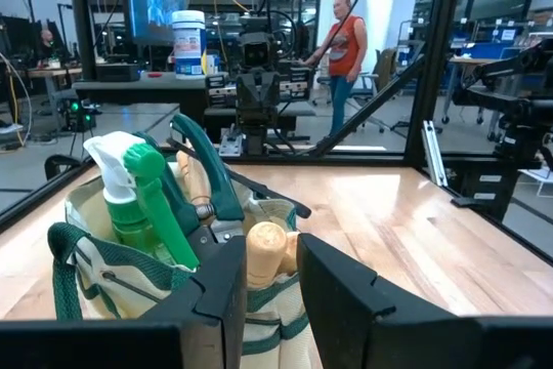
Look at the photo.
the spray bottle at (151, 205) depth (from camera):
6.9 inches
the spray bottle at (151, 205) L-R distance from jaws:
Left by 2.2 inches
